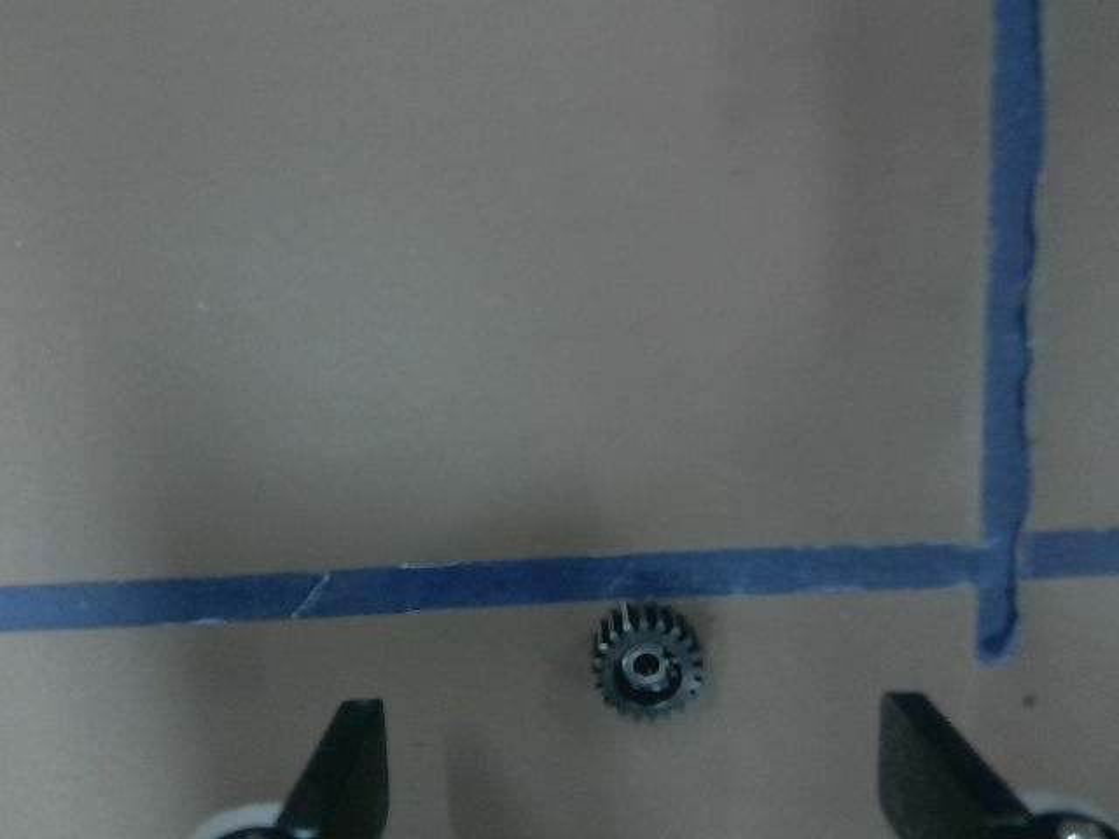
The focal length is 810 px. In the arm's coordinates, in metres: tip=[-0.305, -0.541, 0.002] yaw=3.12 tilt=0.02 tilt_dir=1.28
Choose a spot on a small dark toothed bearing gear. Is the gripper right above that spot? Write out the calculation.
Small dark toothed bearing gear: pixel (647, 647)
Going straight down, the gripper lands at: (626, 709)
Gap right in the picture: about 0.004 m
Gap up in the picture: about 0.012 m
Picture right, in the arm's axes = (cos(yaw), sin(yaw)) = (cos(3.12), sin(3.12)) = (-1.000, 0.022)
Picture up, in the arm's axes = (-sin(yaw), cos(yaw)) = (-0.022, -1.000)
Move = gap right * picture right + gap up * picture up = 0.004 * (-1.000, 0.022) + 0.012 * (-0.022, -1.000) = (-0.004, -0.012) m
New position = tip + move = (-0.305, -0.541) + (-0.004, -0.012) = (-0.309, -0.553) m
Length of the move = sqrt((-0.004)^2 + (-0.012)^2) = 0.013 m
Lined up (within 0.02 m)? 0.013 < 0.02, so yes
